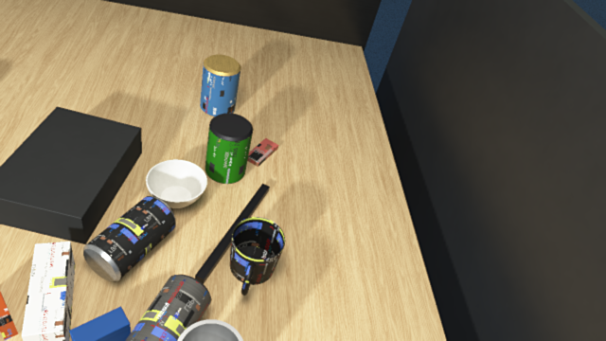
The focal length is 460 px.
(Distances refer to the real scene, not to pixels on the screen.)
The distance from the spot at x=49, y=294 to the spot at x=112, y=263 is 79mm.
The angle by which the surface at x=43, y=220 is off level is 90 degrees.
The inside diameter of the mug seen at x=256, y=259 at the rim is 76mm.
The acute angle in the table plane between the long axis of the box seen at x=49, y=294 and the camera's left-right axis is 74 degrees.
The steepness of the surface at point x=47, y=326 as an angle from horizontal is 0 degrees.
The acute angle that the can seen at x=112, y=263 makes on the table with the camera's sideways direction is 62 degrees.
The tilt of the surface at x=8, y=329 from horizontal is 89 degrees.
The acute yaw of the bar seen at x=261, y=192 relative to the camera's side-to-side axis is 68 degrees.
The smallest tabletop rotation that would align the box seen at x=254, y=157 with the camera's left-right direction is 60 degrees.
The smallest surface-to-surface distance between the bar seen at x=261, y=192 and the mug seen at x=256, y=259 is 11mm.
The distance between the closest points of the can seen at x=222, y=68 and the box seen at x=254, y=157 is 100mm.
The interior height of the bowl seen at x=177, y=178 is 40mm.
